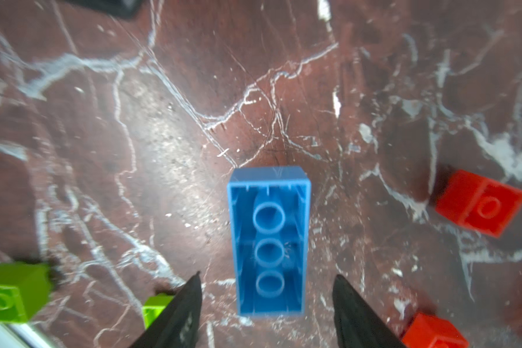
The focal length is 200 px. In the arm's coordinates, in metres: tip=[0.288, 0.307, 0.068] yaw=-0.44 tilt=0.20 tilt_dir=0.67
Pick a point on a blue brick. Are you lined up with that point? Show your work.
Blue brick: at (269, 240)
Spot straight below the gripper: (267, 284)
Gap right in the picture: about 0.000 m
Gap up in the picture: about 0.025 m
Picture right, in the arm's axes = (cos(yaw), sin(yaw)) = (cos(-0.44), sin(-0.44)) = (0.905, -0.426)
Picture up, in the arm's axes = (-sin(yaw), cos(yaw)) = (0.426, 0.905)
Move = gap right * picture right + gap up * picture up = 0.000 * (0.905, -0.426) + 0.025 * (0.426, 0.905) = (0.011, 0.023) m
New position = tip + move = (0.288, 0.307) + (0.011, 0.023) = (0.299, 0.330) m
Distance to move = sqrt(0.011^2 + 0.023^2) = 0.025 m
Lined up (within 0.02 m)? 0.025 >= 0.02, so no
